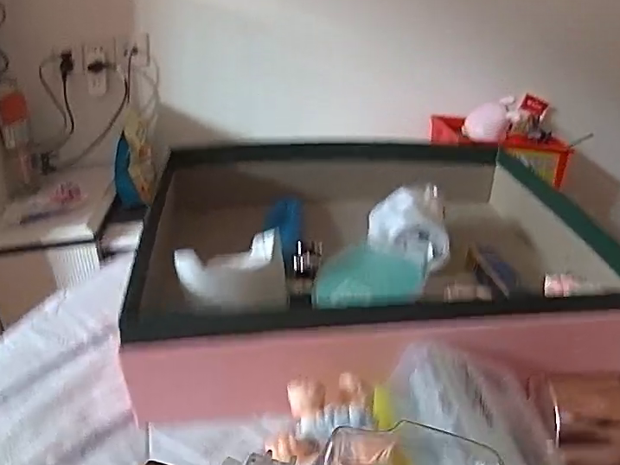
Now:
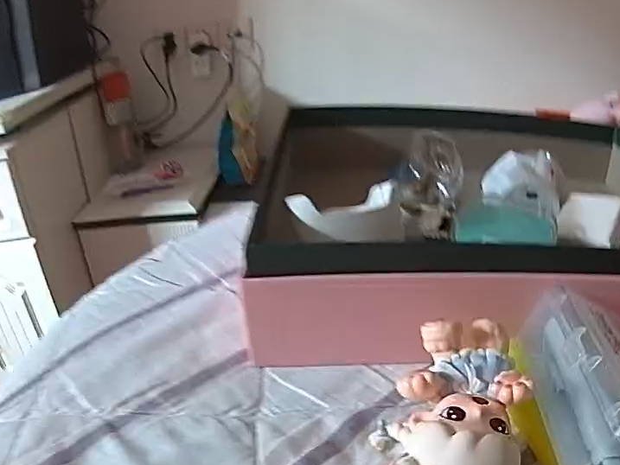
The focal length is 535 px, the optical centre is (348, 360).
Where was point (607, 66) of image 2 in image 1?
[504, 69]
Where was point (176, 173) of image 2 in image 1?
[74, 196]
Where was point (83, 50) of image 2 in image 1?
out of view
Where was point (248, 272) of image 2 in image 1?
[124, 342]
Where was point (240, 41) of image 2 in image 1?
[136, 58]
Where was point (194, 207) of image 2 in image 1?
[91, 231]
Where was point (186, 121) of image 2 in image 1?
[83, 141]
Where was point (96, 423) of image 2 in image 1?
out of view
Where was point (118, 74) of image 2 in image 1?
[15, 96]
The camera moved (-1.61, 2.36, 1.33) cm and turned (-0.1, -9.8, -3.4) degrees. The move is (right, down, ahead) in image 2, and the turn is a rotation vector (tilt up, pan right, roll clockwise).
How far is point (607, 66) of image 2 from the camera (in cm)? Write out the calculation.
Match in image 1: (504, 69)
Lens distortion: too large to triangulate
Depth ≈ 113.0 cm
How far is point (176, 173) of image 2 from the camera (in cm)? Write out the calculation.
Match in image 1: (74, 196)
Lens distortion: too large to triangulate
Depth ≈ 107.7 cm
